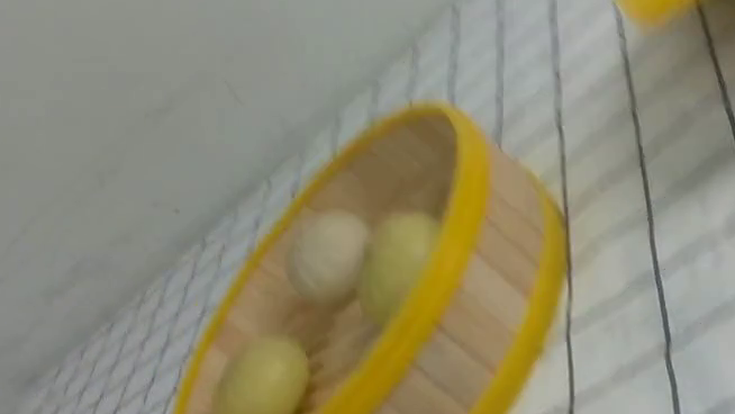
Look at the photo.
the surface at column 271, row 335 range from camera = 55 centimeters
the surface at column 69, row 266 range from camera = 105 centimeters
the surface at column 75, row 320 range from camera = 109 centimeters
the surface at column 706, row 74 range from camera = 48 centimeters
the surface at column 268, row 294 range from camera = 60 centimeters
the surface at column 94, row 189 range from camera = 99 centimeters
